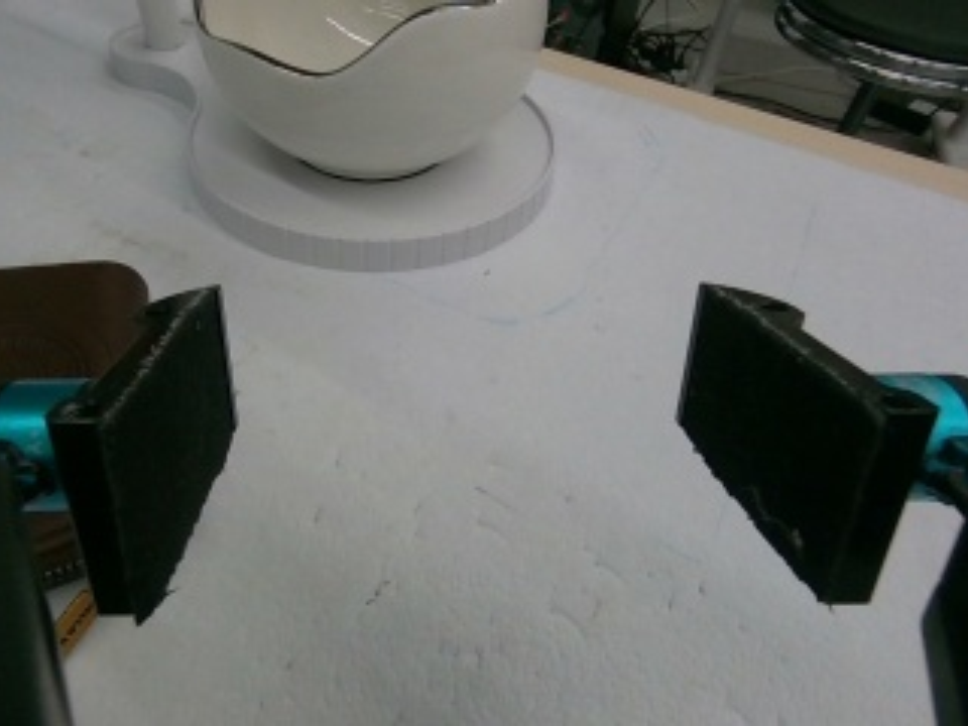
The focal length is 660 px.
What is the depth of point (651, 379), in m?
0.22
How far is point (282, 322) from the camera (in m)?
0.23
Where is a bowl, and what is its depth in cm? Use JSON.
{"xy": [370, 83], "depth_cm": 21.3}
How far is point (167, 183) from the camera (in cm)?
29.0
